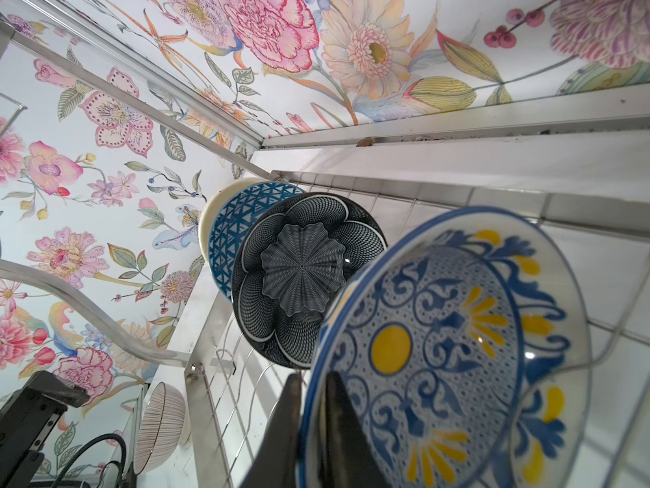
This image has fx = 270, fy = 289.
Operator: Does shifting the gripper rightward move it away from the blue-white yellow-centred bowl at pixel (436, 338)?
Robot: no
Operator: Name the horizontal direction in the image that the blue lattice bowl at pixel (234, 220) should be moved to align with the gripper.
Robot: right
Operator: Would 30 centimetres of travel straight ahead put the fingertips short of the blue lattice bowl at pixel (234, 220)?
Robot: no
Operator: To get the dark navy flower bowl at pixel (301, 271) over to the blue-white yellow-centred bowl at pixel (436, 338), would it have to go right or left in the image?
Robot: right
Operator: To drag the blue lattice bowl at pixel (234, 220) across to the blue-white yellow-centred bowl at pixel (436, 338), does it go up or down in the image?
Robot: down
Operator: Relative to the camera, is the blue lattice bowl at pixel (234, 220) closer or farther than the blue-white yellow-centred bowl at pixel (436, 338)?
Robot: farther
